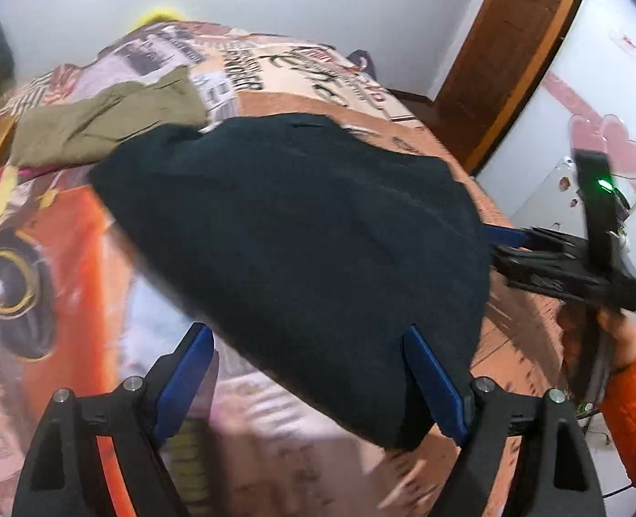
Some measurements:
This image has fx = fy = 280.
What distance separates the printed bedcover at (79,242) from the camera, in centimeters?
Around 17.8cm.
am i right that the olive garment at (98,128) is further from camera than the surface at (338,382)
Yes.
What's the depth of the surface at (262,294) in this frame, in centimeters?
Around 11.7cm.
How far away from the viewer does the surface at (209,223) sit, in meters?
Around 0.122m.
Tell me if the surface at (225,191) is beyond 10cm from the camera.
Yes.
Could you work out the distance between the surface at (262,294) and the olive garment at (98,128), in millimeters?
Around 343mm.
